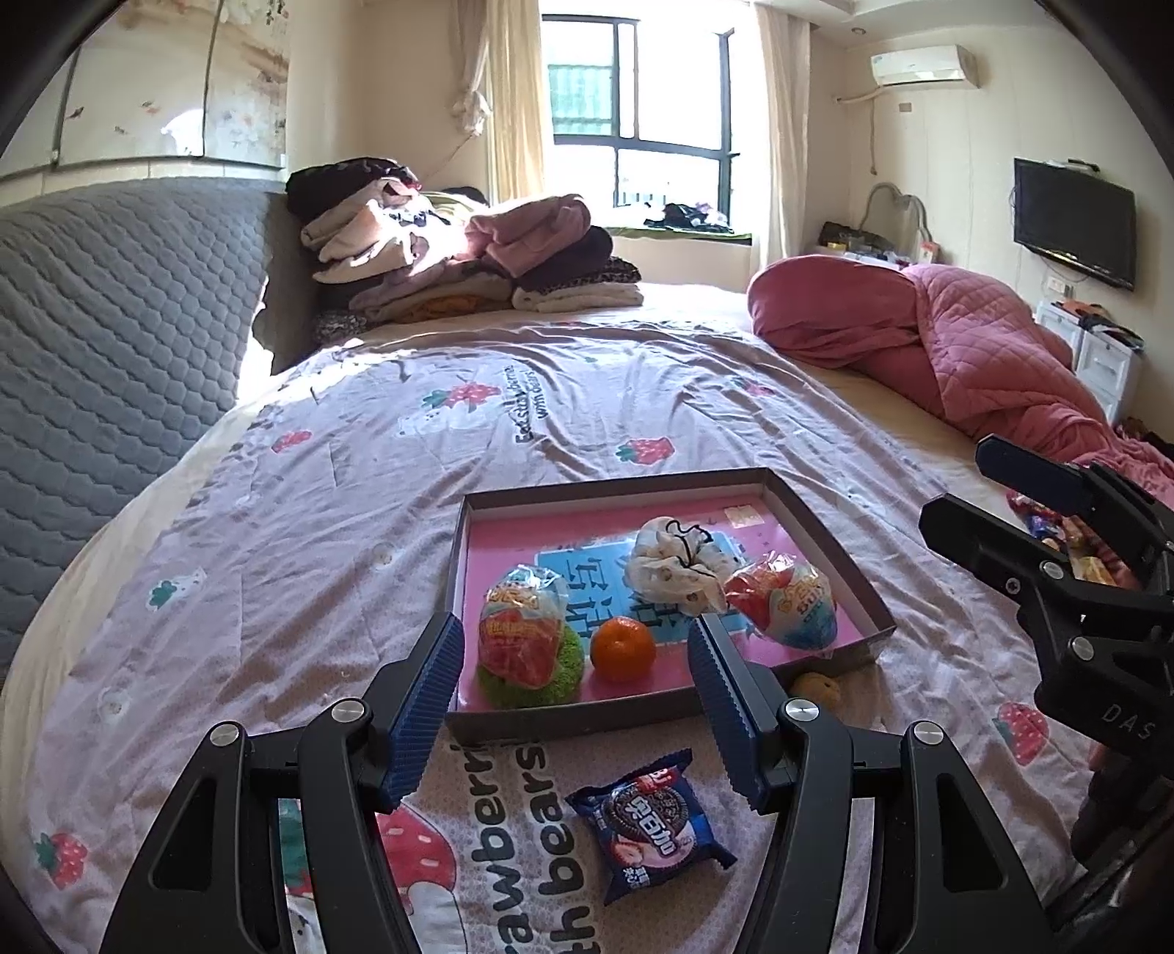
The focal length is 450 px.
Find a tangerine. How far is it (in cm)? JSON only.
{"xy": [622, 646], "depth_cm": 25.7}
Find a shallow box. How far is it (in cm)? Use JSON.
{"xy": [801, 528], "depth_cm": 37.5}
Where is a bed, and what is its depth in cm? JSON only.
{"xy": [293, 529], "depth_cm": 39.5}
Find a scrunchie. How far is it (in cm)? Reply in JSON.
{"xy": [678, 561], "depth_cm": 28.4}
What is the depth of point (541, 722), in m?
0.230
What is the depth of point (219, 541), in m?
0.367
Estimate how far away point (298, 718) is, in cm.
23.5
